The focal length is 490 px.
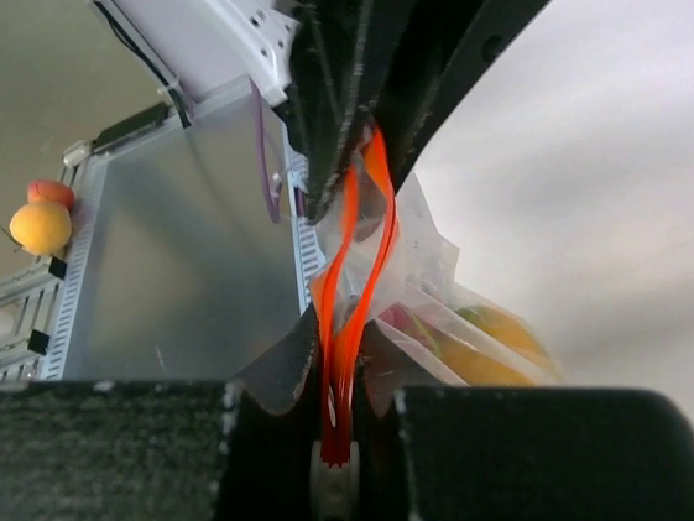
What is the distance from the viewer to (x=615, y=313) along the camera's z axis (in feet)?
1.290

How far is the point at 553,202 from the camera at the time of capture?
46.4 centimetres

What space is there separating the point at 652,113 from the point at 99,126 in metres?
0.991

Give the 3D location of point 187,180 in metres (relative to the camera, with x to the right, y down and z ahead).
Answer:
(-0.243, -0.122, 0.728)

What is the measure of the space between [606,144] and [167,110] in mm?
696

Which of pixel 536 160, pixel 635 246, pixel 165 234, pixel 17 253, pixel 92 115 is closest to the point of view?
pixel 635 246

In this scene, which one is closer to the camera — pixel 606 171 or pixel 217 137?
pixel 606 171

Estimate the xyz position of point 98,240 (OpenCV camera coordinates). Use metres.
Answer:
(-0.387, -0.031, 0.742)

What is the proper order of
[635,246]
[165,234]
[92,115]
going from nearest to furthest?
1. [635,246]
2. [165,234]
3. [92,115]

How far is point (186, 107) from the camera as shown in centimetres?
80.1

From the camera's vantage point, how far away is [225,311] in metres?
0.568

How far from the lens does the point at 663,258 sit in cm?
39.8

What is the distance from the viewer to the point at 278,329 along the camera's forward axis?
52.5 cm

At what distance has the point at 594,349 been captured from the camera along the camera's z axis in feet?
1.270

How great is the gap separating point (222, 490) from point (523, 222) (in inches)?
18.69

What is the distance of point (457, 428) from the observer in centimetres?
3.3

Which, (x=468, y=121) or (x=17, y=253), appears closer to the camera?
(x=468, y=121)

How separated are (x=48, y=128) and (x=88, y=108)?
122mm

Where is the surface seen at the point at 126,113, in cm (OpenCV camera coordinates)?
(-45.4, -30.3, 97.8)

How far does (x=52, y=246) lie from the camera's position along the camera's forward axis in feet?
2.377

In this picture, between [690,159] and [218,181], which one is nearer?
[690,159]

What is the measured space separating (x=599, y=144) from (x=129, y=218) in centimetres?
64.3

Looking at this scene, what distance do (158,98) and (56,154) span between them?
355mm
